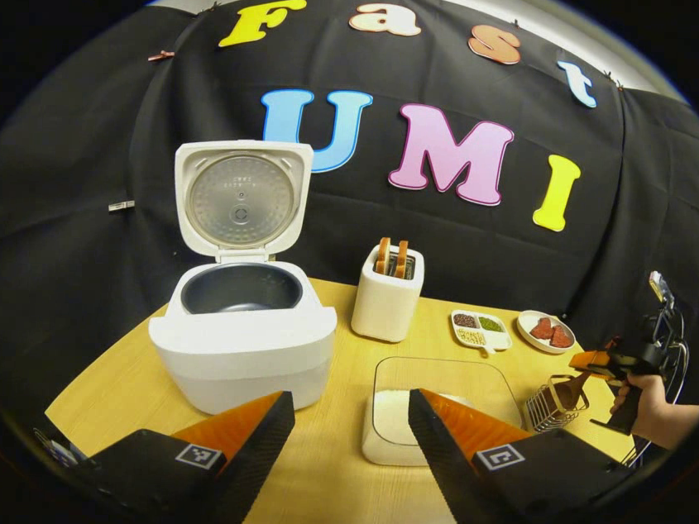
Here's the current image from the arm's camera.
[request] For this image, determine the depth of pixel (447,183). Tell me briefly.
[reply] It's roughly 67.6 cm from the lens.
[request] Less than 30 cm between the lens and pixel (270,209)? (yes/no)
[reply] no
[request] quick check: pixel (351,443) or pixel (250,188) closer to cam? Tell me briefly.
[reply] Pretty sure it's pixel (351,443).
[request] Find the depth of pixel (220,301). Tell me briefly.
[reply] Approximately 44.7 cm.
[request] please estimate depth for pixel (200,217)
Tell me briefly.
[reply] Estimated at 41.6 cm.
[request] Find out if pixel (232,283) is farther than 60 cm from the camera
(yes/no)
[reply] no
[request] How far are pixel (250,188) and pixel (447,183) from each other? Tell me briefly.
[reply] Estimated: 52.3 cm.
